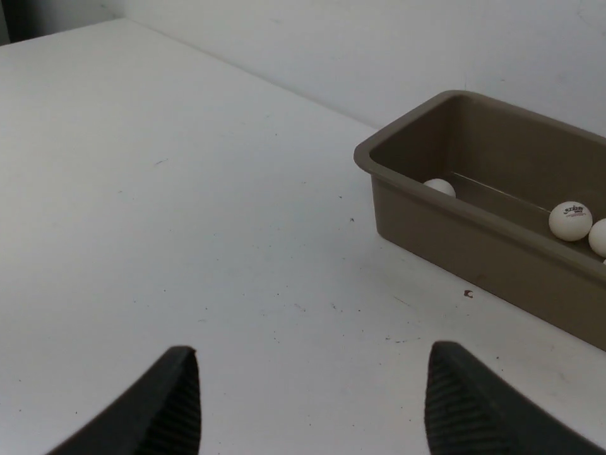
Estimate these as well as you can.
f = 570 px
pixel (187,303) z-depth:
48 centimetres
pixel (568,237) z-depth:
58 centimetres
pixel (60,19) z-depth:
115 centimetres
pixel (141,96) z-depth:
78 centimetres
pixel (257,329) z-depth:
46 centimetres
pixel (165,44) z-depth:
95 centimetres
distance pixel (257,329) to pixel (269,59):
50 centimetres
